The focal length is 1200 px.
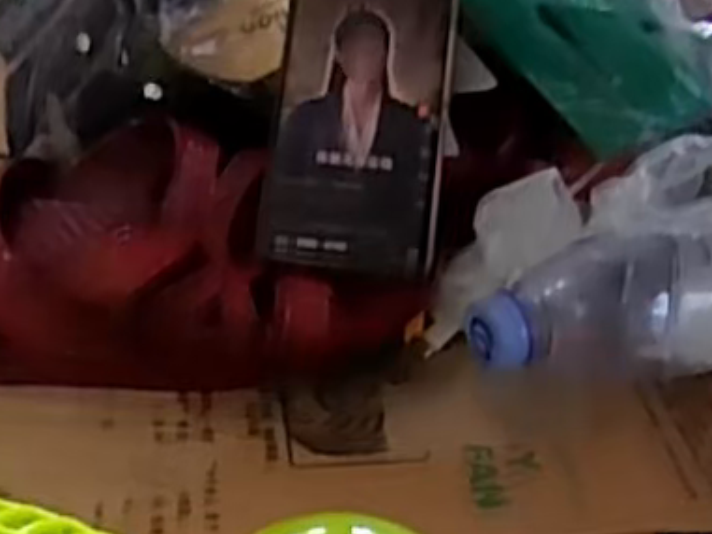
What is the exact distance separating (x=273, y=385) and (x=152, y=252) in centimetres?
8.1

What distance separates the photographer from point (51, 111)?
1.760 ft

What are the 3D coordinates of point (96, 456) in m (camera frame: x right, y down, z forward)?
(-0.104, 0.076, 0.481)

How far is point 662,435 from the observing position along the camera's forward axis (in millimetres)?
503

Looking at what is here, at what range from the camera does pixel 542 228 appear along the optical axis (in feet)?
1.779

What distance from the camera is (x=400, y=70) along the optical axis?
0.530 metres

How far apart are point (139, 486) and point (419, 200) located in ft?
0.548

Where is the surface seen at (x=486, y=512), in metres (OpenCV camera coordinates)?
(0.051, 0.096, 0.466)

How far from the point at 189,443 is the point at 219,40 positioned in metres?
0.181

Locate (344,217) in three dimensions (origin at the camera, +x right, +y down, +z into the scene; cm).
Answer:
(-0.5, -2.1, 51.1)

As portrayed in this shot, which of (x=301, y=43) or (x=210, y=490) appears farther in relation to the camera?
(x=301, y=43)

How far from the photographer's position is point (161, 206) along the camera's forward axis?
522mm

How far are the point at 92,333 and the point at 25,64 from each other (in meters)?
0.128

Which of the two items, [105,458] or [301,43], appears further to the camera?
[301,43]

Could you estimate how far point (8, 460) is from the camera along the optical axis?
476 millimetres

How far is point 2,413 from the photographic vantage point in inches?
19.64

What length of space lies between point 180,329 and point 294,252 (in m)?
0.057

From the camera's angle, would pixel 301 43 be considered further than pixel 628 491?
Yes

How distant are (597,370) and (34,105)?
0.279 metres

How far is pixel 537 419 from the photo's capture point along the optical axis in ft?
1.674

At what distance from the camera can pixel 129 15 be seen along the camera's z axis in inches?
20.33
